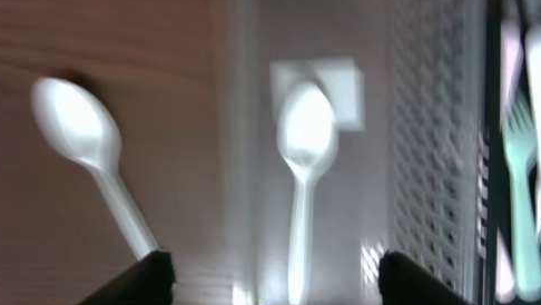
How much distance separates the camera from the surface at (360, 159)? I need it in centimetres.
The surface at (360, 159) lies at roughly 27.7 cm from the camera.

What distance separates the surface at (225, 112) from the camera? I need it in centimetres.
In camera coordinates, the surface at (225, 112) has a depth of 26.9 cm.

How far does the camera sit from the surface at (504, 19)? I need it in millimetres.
The depth of the surface at (504, 19) is 263 mm.

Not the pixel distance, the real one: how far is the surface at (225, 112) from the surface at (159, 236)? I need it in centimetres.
Measured in 3D, the distance from the surface at (225, 112) to the surface at (159, 236) is 10.7 cm.

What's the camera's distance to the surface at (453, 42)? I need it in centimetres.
Seen from the camera, the surface at (453, 42) lies at a depth of 20.3 cm.

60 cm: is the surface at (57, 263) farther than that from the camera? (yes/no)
no

